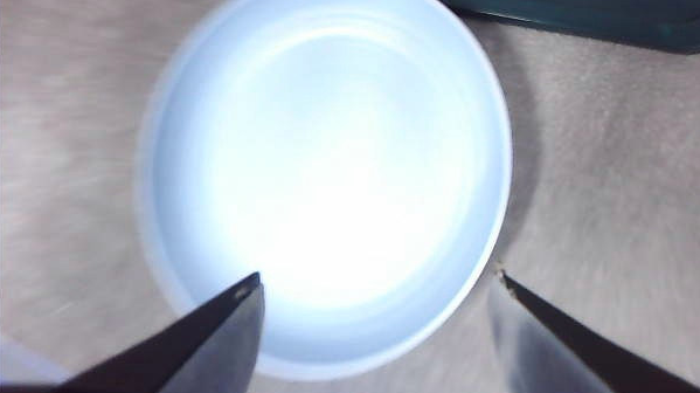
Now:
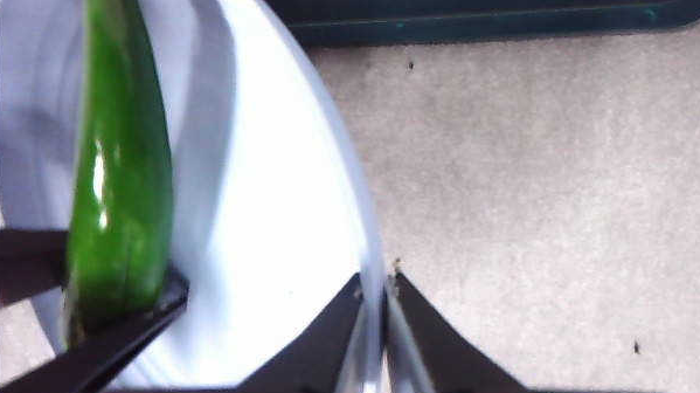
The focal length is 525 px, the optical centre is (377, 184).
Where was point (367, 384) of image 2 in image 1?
moved
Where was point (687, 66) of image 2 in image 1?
[686, 87]
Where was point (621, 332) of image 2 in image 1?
hidden
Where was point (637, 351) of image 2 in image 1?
hidden
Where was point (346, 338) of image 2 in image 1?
on the gripper
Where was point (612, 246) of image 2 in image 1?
[580, 240]
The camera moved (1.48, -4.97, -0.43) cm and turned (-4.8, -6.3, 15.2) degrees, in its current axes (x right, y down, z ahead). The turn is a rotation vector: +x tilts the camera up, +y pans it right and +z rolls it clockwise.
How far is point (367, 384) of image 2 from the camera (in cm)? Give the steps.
Same point in image 1: it moved, so can't triangulate
Depth ~ 11.9 cm
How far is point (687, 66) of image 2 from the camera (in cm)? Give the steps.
Same point in image 1: (686, 87)
Lens distortion: small
Without the rotation = (686, 87) rotated by (4.8, 6.3, -15.2) degrees = (731, -62)
Shift in y = -62 - 66 = -128 px
Pixels from centre = -62 - 184 = -246 px
Depth = (focal length * move down - pixels from centre * move ahead) / shift = (525 * (-4.97) - (-246) * (-0.43)) / (-128) = (-2609.25 - 105.78) / (-128) = -2715.03 / (-128) = 21.2 cm
